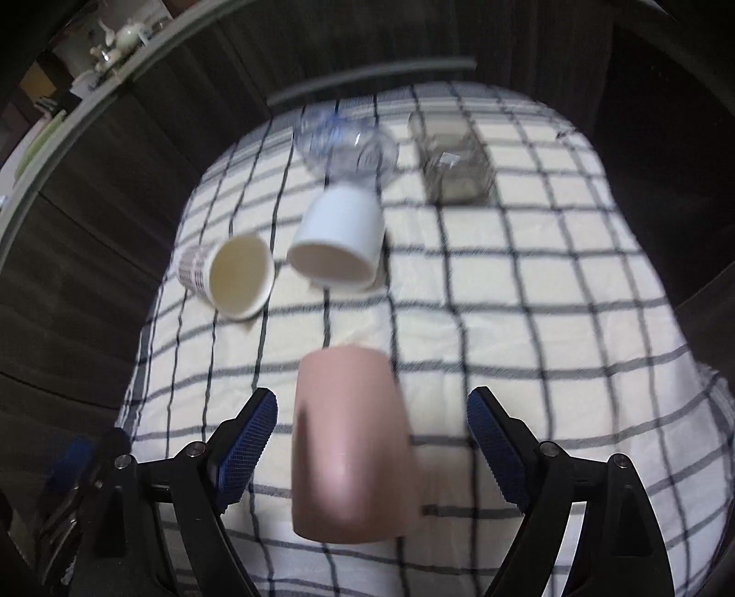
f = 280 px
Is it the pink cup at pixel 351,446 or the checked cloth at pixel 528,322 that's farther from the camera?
The farther one is the checked cloth.
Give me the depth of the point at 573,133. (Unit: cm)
Close to 24.3 cm.
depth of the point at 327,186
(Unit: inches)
Roughly 11.2 in from the viewpoint.
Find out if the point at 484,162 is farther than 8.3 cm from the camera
yes
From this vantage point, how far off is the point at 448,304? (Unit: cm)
Depth: 20.7 cm.
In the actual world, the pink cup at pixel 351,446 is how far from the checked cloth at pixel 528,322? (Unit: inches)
Roughly 6.0 in in a straight line.
